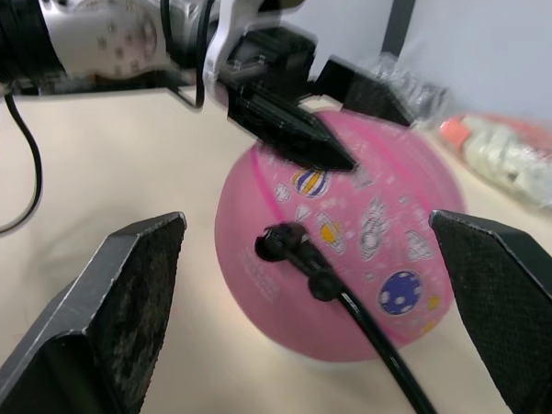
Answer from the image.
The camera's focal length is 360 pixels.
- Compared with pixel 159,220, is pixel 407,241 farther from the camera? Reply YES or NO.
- YES
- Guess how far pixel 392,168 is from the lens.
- roughly 20.4cm
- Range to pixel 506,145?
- roughly 52.4cm
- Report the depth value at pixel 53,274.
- roughly 32.6cm
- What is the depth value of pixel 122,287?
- roughly 6.5cm
